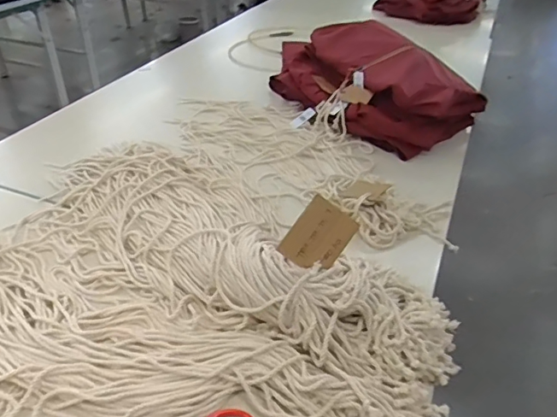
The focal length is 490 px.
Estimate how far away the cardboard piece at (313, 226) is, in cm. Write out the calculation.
Edges: (338, 207), (296, 264)
True size: about 11.5 cm
Size in the image = sqrt((338 - 296)^2 + (264 - 207)^2) = 71 px
Distance from the camera = focal length * true size / size in the image = 490 * 11.5 / 71 = 79.4 cm
